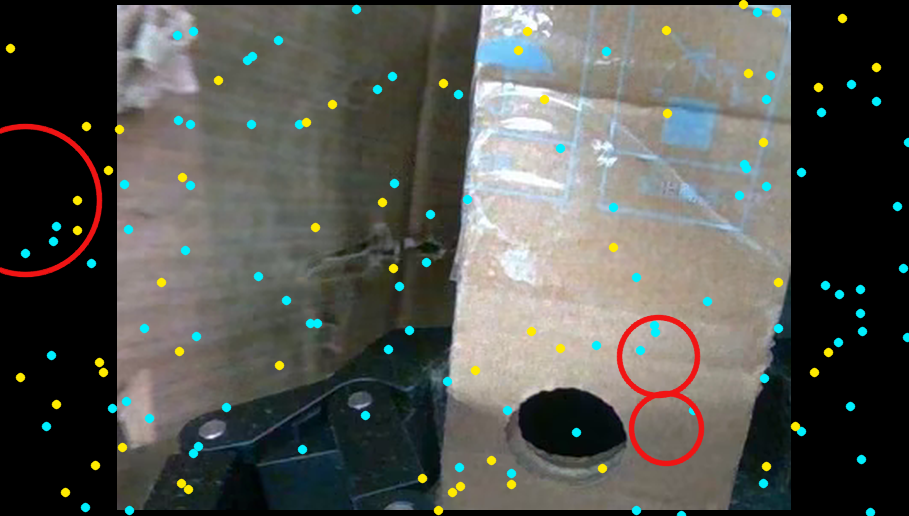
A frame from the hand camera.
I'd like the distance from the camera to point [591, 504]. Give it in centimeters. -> ~13.2 cm
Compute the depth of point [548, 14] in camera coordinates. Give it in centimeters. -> ~11.2 cm
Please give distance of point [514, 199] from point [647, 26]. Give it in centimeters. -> ~3.3 cm
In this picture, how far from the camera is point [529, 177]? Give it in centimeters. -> ~11.8 cm
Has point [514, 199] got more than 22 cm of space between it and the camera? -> no
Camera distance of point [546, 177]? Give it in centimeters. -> ~11.8 cm
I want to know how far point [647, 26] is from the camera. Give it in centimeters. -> ~10.9 cm
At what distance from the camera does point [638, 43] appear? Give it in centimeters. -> ~11.0 cm
